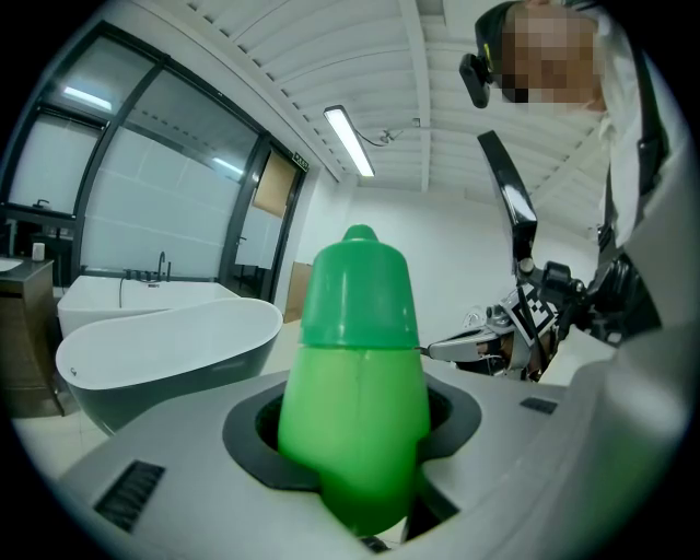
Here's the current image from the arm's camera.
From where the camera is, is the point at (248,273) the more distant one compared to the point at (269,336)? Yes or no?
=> yes
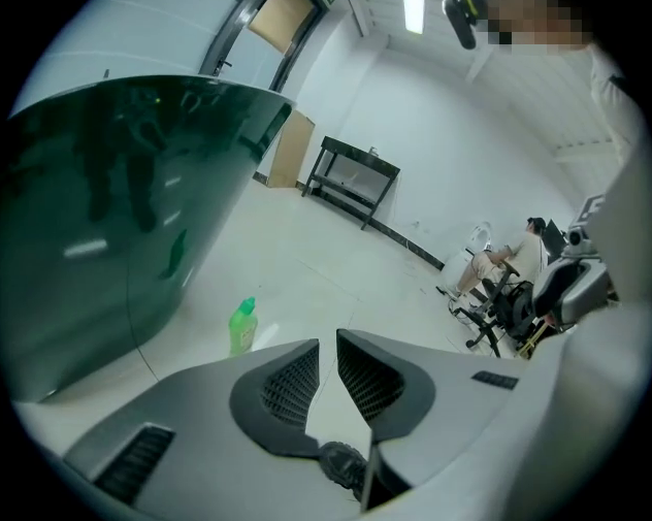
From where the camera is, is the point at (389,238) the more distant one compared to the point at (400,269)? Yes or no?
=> yes
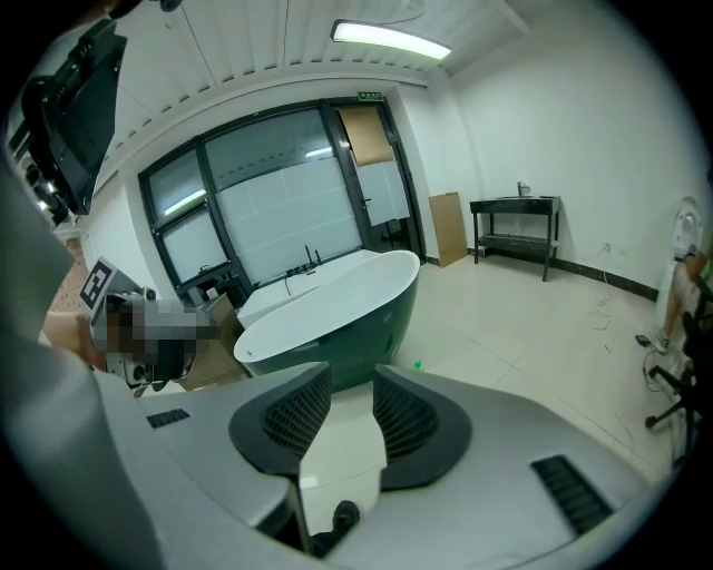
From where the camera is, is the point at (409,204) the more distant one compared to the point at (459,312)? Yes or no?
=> yes
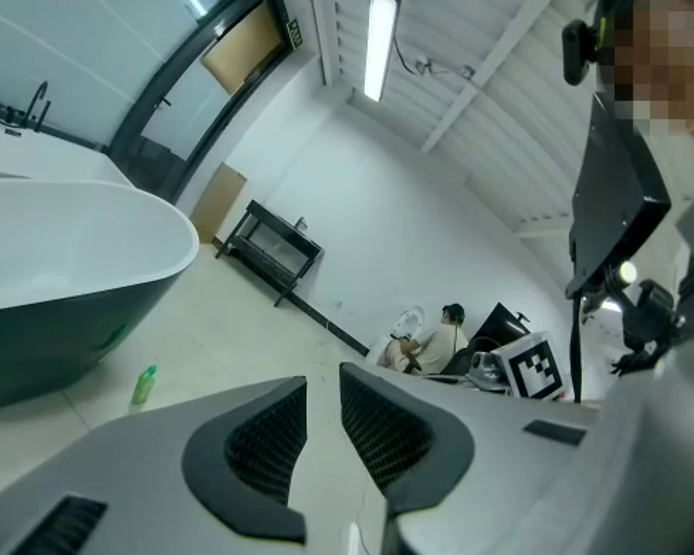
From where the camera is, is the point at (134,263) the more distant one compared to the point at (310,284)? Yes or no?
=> no
